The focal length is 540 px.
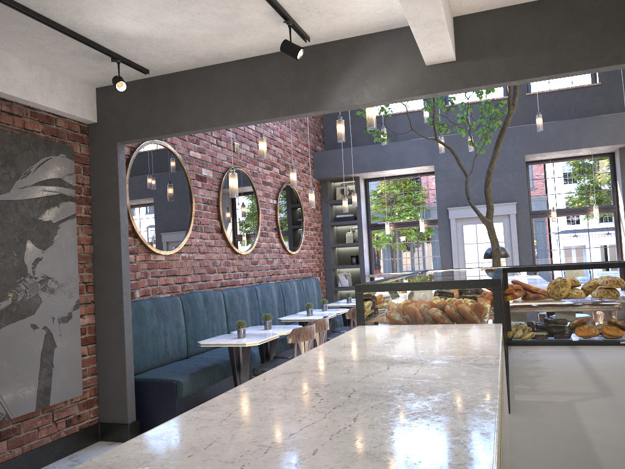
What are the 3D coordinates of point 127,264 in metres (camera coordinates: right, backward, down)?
(-1.57, -4.60, 0.21)

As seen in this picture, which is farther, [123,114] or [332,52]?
[123,114]

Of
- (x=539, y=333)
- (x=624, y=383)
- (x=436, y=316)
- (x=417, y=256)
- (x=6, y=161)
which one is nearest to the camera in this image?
(x=436, y=316)

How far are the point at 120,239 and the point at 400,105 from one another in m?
7.55

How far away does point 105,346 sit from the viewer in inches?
180

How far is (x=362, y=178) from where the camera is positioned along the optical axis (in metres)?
10.6

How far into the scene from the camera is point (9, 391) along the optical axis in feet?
12.2

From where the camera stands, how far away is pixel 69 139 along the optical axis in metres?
4.48

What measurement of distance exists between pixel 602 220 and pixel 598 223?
0.09 meters

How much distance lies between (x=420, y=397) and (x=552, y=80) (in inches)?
407

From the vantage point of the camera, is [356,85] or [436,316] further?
[356,85]

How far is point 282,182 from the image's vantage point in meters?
8.83

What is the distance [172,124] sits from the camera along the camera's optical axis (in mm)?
4398

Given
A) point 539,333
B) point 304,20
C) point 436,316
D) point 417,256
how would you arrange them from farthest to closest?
point 417,256
point 304,20
point 539,333
point 436,316

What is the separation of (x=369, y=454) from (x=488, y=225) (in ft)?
14.1

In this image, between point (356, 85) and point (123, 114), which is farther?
point (123, 114)

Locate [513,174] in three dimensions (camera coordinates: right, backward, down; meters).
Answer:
(3.38, -9.11, -1.10)

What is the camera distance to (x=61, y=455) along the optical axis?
13.6ft

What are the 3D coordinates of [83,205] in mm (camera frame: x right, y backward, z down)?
(-1937, -4587, -289)

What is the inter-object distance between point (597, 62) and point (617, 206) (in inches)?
268

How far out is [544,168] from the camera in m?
9.66

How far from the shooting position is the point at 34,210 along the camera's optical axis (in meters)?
4.04

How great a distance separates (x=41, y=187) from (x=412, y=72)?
2878 millimetres
